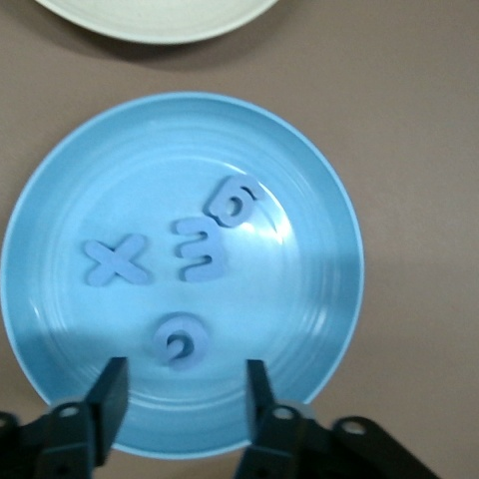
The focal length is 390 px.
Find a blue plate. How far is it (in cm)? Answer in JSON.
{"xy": [88, 170], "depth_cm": 20.3}
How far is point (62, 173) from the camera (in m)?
0.20
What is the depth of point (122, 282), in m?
0.22
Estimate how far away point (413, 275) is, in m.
0.27
